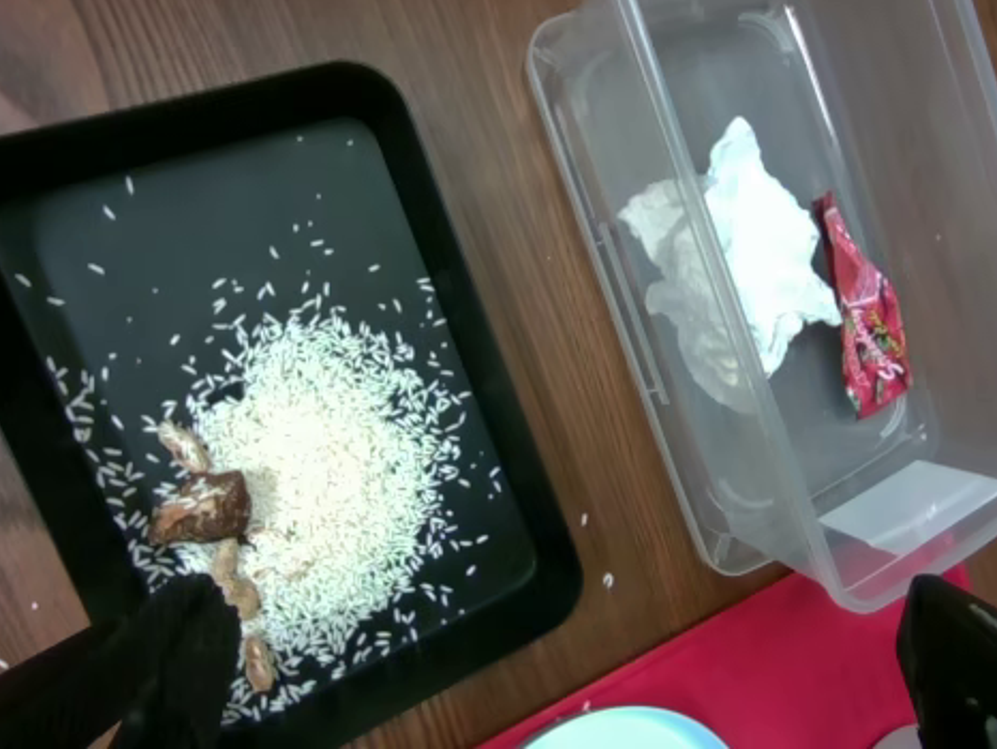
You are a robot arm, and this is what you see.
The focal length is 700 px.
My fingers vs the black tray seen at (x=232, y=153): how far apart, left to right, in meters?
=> I'd say 0.154 m left.
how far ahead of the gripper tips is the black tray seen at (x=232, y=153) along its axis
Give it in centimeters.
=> Still 25.7 cm.
